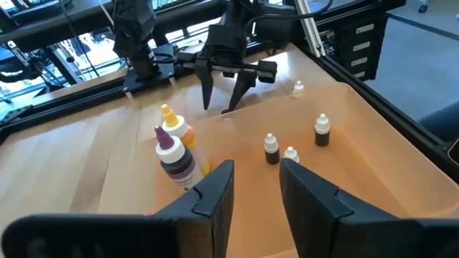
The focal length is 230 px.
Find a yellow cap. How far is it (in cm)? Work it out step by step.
Pixel: (171, 119)
Opposite edges: (165, 104), (173, 125)
Size in the image = sqrt((173 - 165)^2 + (125 - 104)^2) = 22 px
Real size ≈ 2.5 cm
Depth = focal length * real size / size in the image = 230 * 2.5 / 22 = 26.1 cm
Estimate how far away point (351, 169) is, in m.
0.28
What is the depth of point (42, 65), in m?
2.15
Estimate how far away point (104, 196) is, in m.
0.34
